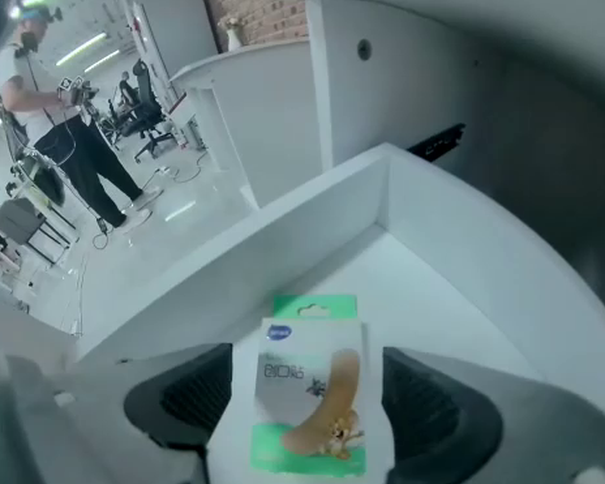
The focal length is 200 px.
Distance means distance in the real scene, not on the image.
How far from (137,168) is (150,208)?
107.7 centimetres

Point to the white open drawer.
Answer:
(463,274)

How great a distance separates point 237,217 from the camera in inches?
44.69

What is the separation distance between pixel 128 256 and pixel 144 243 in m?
0.139

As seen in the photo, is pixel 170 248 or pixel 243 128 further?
pixel 170 248

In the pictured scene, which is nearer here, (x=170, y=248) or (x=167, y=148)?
(x=170, y=248)

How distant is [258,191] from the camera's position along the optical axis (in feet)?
2.744

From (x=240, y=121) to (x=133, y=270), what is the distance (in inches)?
41.87

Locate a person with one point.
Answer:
[58, 123]

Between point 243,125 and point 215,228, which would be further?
point 215,228

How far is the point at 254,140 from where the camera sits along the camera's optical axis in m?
0.692

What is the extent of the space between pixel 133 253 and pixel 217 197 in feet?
2.219

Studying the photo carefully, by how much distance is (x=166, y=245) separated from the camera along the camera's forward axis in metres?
1.074

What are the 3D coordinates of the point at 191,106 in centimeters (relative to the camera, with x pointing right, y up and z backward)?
(-71.8, 88.3, -105.2)

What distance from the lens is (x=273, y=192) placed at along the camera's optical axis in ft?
2.861

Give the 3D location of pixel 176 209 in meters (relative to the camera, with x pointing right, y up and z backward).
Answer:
(-0.895, 0.237, -1.274)

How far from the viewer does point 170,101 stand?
1.347 meters

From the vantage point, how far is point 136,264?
1016mm

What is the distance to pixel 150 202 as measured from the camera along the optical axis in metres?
1.384
